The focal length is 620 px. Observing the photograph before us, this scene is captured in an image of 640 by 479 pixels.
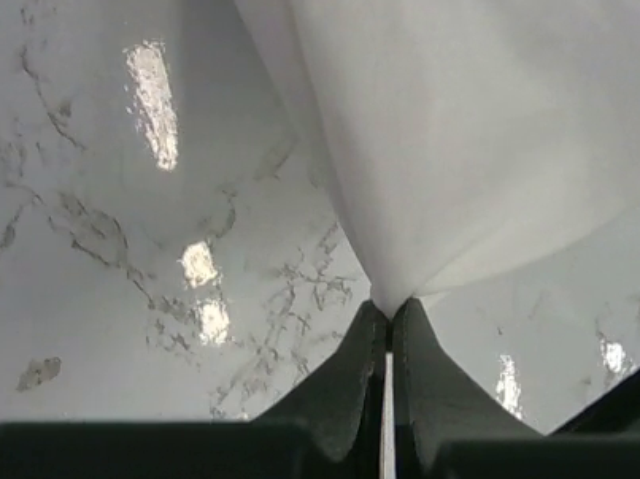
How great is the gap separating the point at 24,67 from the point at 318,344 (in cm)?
11.5

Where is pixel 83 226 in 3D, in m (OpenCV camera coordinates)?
(-0.057, -0.003, 0.158)

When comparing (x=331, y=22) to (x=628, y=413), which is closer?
(x=331, y=22)

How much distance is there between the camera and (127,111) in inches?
6.12

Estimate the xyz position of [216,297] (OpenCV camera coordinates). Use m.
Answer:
(-0.029, 0.016, 0.182)

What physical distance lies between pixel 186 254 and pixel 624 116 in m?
0.186

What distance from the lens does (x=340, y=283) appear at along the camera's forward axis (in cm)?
20.3

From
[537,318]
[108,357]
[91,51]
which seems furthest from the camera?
[537,318]

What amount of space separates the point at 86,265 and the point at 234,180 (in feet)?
0.141

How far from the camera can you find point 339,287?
20.3 centimetres

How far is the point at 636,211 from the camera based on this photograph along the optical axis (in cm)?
28.2

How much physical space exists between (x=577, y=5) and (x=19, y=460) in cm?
23.5

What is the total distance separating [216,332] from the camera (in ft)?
0.607

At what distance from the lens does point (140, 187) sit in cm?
16.2

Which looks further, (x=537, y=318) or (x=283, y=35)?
(x=537, y=318)

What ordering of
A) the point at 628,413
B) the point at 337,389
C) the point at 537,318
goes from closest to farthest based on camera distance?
the point at 337,389, the point at 537,318, the point at 628,413

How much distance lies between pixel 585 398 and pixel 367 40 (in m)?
0.231

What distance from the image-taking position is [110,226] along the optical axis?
161 mm

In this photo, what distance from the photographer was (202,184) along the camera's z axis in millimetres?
170

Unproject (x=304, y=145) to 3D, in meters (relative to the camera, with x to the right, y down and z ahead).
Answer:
(-0.004, -0.027, 0.181)

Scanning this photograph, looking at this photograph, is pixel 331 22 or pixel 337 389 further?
pixel 331 22

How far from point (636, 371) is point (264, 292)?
9.76 inches

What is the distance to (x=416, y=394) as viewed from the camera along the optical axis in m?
0.087
